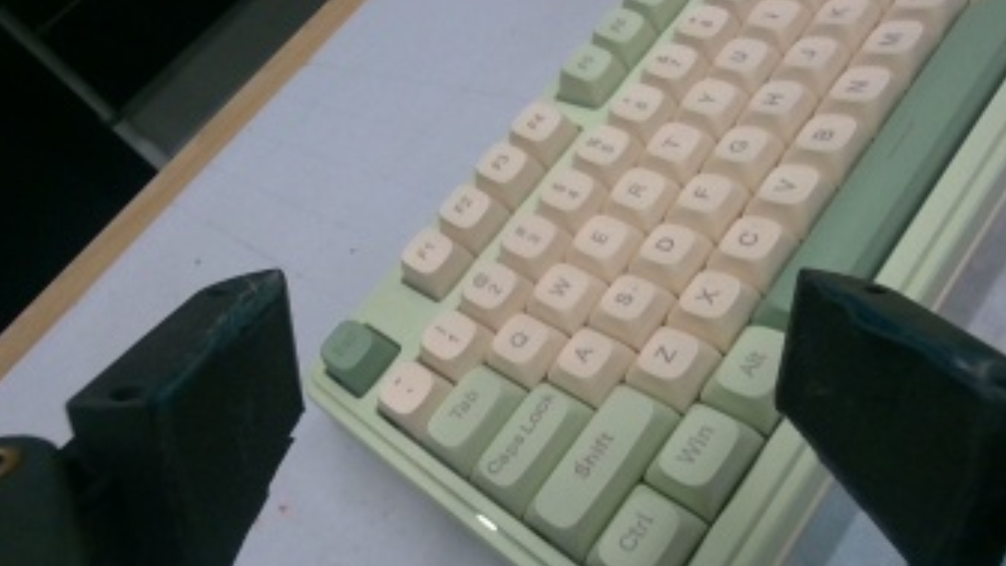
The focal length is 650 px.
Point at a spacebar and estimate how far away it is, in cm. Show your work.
Location: (851, 238)
Opposite edges: (871, 142), (933, 185)
Size in the image = √((933 − 871)² + (185 − 142)²) = 75 px
Real size ≈ 1.8 cm
Distance from the camera = focal length × real size ÷ size in the image = 650 × 1.8 ÷ 75 = 15.6 cm
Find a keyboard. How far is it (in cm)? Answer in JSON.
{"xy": [767, 133], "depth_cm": 18.0}
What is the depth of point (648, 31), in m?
0.221
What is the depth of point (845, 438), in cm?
8.8
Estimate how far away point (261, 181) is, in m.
0.350
